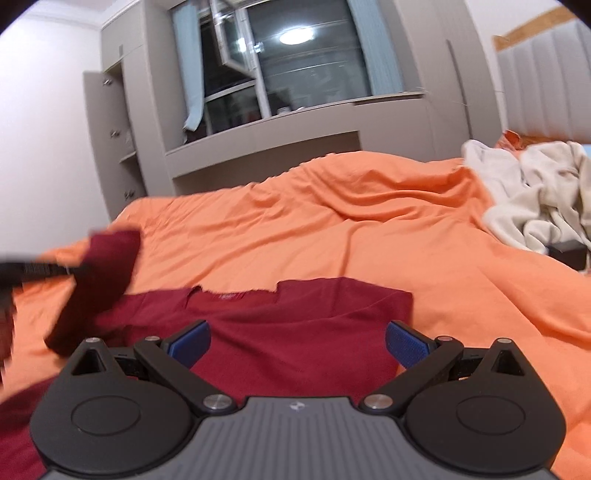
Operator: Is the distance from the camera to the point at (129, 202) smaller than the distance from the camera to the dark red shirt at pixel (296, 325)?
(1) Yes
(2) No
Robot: (2)
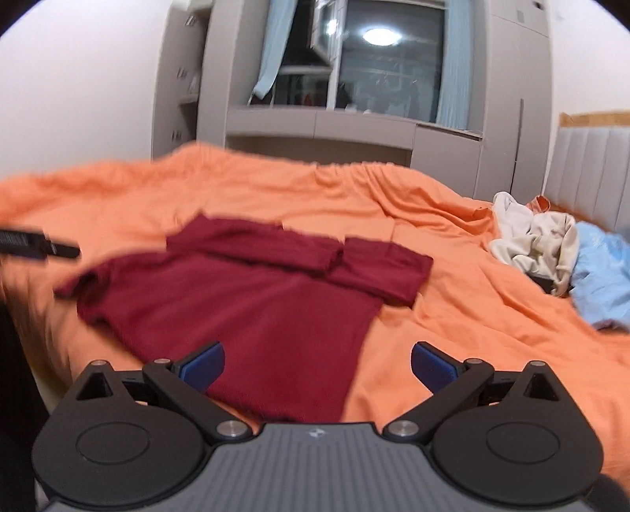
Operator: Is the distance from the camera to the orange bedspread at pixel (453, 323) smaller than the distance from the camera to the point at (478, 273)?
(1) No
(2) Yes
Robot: (2)
